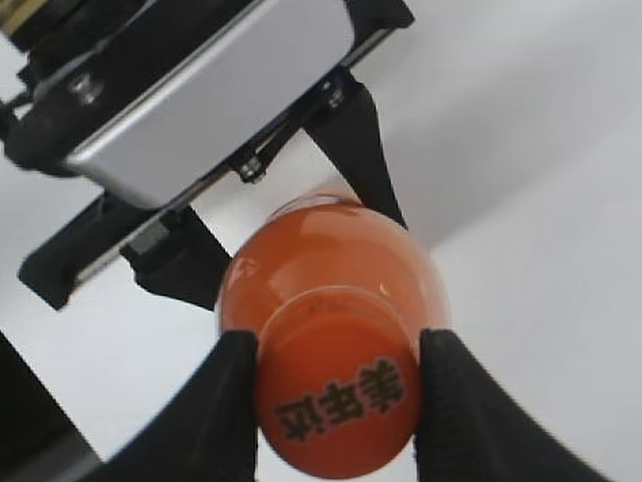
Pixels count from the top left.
Measure the straight-line distance from the orange cap near (337, 405) to the point at (29, 219).
1: 28.8 centimeters
2: 108.0 centimeters
3: 209.2 centimeters
4: 55.8 centimeters
1

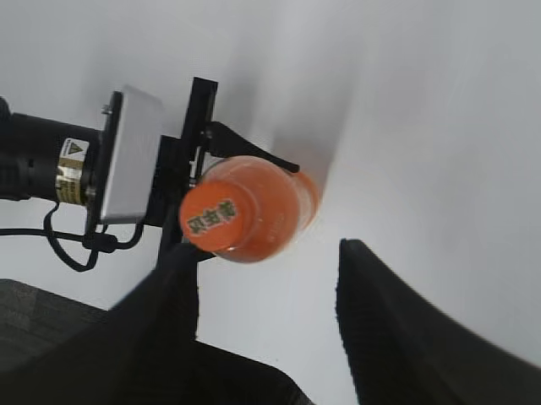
Measure the straight-line distance from the point at (127, 105) to the cap near (218, 218).
1: 9.4 centimeters
2: 6.2 centimeters
1

